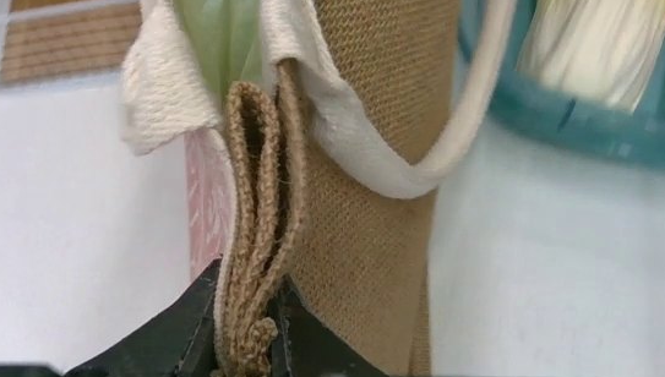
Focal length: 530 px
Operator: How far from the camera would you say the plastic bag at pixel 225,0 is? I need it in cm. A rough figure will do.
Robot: 15 centimeters
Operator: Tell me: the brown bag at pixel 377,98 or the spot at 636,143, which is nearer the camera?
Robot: the brown bag at pixel 377,98
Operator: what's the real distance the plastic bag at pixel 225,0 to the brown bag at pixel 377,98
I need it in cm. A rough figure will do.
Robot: 6 centimeters
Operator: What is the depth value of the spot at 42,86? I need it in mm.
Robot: 429 millimeters
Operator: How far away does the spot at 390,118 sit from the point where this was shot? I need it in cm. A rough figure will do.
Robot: 18 centimeters
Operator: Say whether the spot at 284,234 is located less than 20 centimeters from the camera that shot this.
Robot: yes
